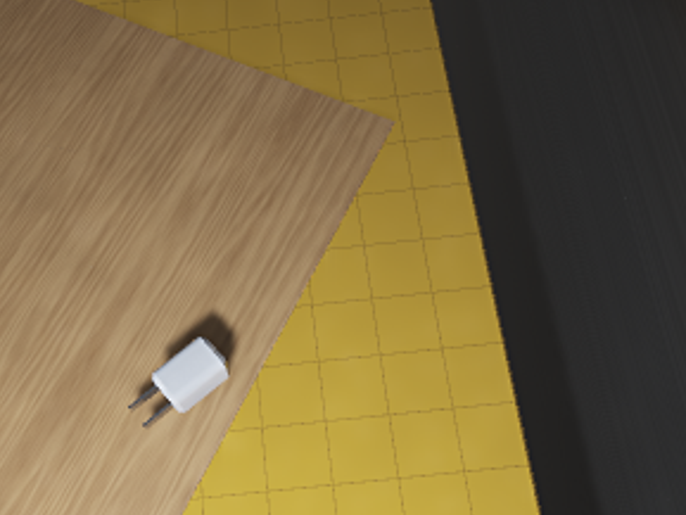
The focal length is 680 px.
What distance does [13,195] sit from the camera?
0.413m

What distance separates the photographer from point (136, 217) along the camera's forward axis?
16.08 inches

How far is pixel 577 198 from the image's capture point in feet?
1.606

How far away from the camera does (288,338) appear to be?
1.234ft

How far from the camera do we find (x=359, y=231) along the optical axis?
0.410m

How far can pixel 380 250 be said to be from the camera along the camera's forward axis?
404 millimetres

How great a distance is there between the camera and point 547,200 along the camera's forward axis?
0.543m

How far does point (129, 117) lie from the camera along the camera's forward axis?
0.442 m

